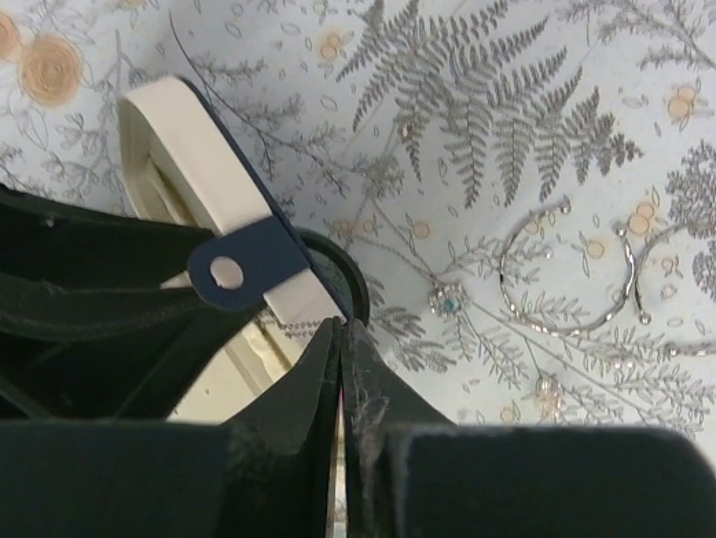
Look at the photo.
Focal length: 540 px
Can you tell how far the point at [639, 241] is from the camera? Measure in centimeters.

27.2 cm

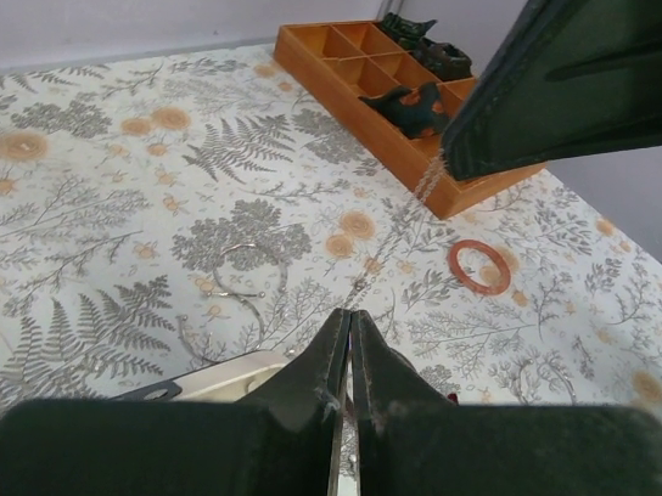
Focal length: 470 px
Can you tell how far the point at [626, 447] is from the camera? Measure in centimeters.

3.1 cm

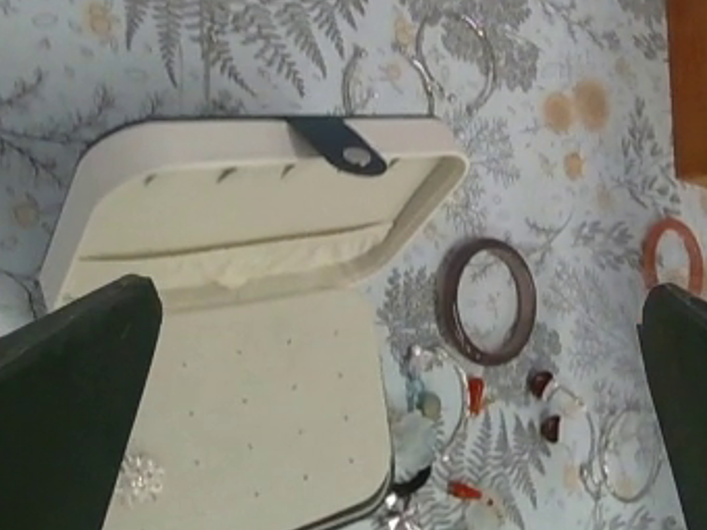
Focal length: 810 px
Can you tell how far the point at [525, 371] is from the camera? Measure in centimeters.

51.5 cm

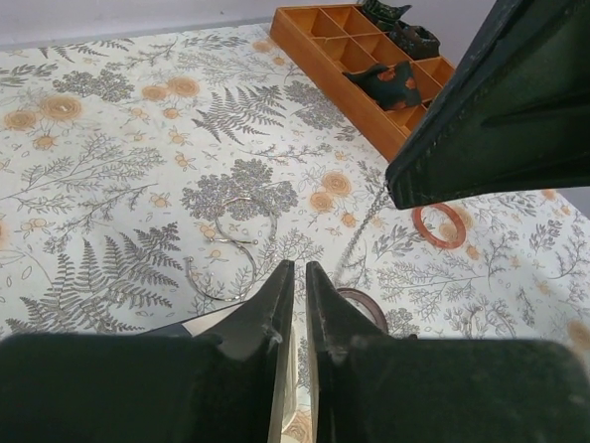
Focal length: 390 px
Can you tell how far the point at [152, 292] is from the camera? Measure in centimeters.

34.2 cm

